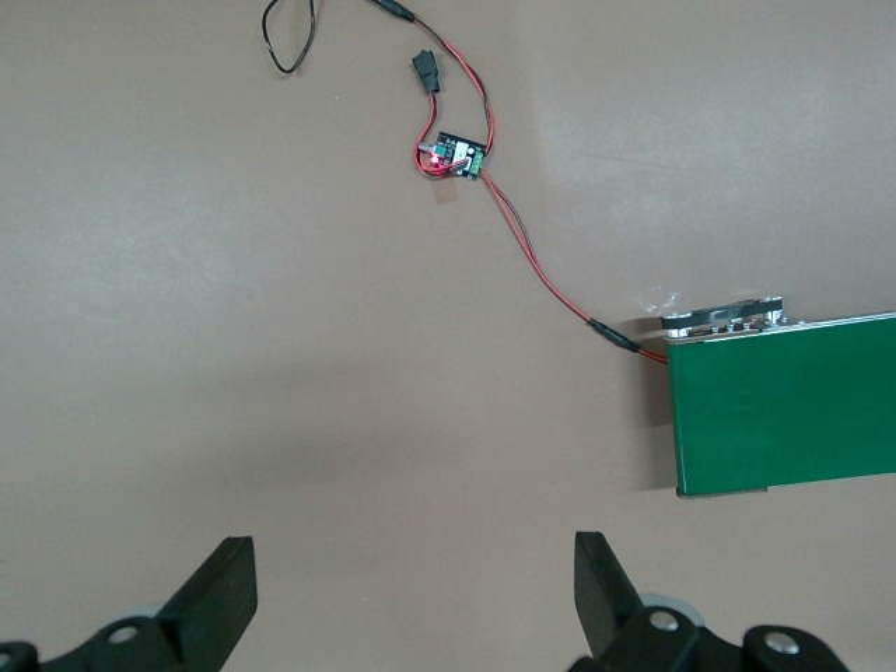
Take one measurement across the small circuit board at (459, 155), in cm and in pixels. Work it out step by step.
Real span ≈ 5.1 cm
Opposite edges: (432, 147), (481, 163)
Span in the image = √((481 − 432)² + (163 − 147)²) = 52 px
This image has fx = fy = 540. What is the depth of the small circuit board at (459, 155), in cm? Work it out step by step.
Distance = focal length × real span ÷ span in the image = 540 × 5.1 ÷ 52 = 53.0 cm
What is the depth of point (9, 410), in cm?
61.0
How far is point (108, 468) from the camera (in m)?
0.617
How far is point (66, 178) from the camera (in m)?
0.567
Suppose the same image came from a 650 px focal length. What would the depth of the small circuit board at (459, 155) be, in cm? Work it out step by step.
Distance = focal length × real span ÷ span in the image = 650 × 5.1 ÷ 52 = 63.7 cm
